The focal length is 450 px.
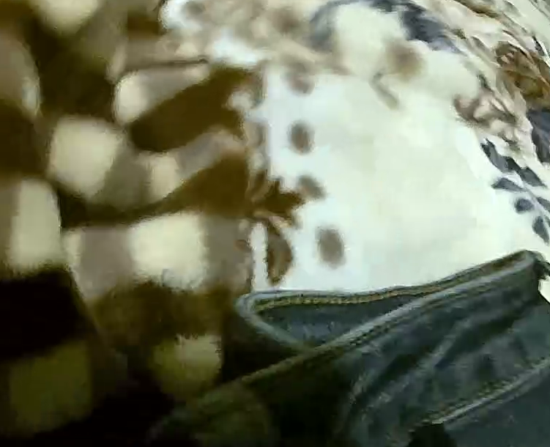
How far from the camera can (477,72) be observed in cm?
26.1

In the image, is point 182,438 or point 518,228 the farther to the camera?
point 518,228

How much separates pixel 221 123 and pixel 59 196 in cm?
5.5

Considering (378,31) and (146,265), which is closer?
(146,265)

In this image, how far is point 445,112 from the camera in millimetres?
220

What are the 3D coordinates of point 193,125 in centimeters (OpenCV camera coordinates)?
(-2.4, -2.9, 12.7)

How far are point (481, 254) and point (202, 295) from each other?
126mm

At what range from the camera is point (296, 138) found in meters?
0.152

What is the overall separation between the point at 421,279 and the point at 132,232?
9.9 centimetres

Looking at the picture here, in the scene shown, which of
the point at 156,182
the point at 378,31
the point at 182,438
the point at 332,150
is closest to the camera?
the point at 182,438

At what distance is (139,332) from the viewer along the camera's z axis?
0.094m

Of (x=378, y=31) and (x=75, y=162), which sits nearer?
(x=75, y=162)

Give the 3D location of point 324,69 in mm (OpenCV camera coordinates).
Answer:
(20, -67, 182)

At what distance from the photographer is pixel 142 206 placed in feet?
0.352

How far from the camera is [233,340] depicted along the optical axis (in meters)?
0.101

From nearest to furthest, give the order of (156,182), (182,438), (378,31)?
(182,438) → (156,182) → (378,31)

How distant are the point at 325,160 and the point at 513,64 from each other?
0.845ft

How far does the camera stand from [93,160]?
10.4 centimetres

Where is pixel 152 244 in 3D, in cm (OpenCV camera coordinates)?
(-3.0, 0.4, 10.5)

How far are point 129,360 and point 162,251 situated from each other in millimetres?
27

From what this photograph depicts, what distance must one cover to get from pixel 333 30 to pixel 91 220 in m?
0.151

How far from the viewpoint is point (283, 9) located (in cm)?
18.8

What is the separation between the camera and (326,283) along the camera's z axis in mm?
131
